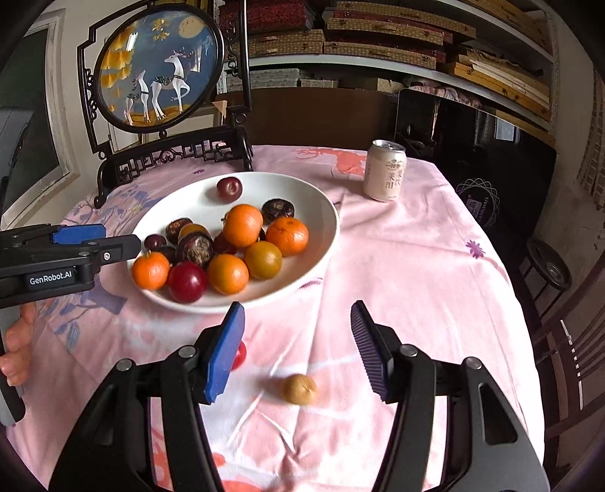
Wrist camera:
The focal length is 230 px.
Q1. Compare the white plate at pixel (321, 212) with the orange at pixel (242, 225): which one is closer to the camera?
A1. the orange

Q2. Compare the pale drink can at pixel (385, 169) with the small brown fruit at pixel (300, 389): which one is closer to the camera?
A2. the small brown fruit

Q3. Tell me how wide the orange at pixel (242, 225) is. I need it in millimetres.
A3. around 36 mm

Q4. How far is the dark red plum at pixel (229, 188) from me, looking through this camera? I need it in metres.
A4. around 0.320 m

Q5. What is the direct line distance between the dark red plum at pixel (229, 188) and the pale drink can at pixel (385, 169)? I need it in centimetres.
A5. around 23.2 cm

